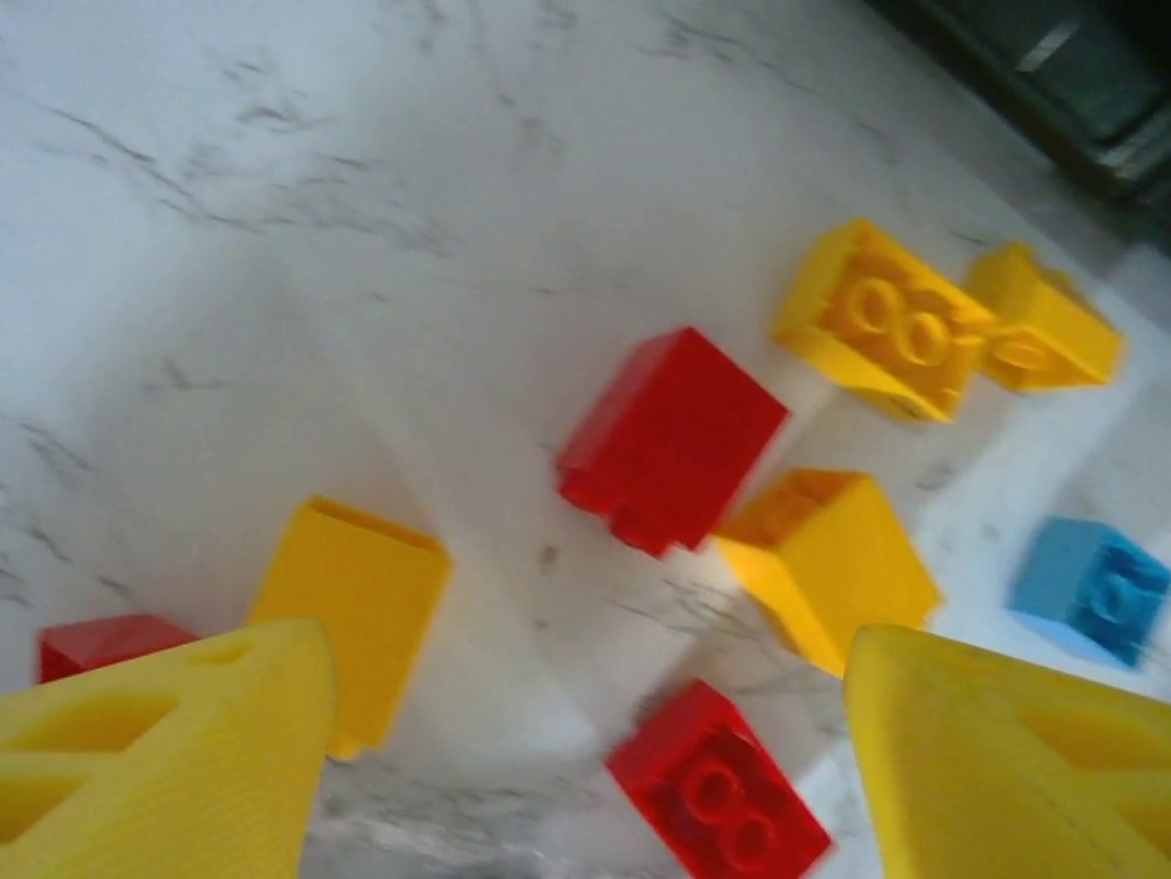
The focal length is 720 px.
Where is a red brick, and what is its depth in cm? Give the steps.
Location: (668, 440)
Edges: (609, 526), (732, 361)
Apparent size = sqrt((732 - 609)^2 + (526 - 361)^2) = 206 px
Real size ≈ 4.5 cm
Distance from the camera = focal length * real size / apparent size = 720 * 4.5 / 206 = 15.7 cm
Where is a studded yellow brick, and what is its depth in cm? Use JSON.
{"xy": [888, 330], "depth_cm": 17.9}
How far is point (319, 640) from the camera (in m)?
0.092
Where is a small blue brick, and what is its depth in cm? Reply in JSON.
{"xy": [1093, 588], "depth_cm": 19.7}
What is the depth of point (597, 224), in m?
0.179
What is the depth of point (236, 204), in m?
0.157
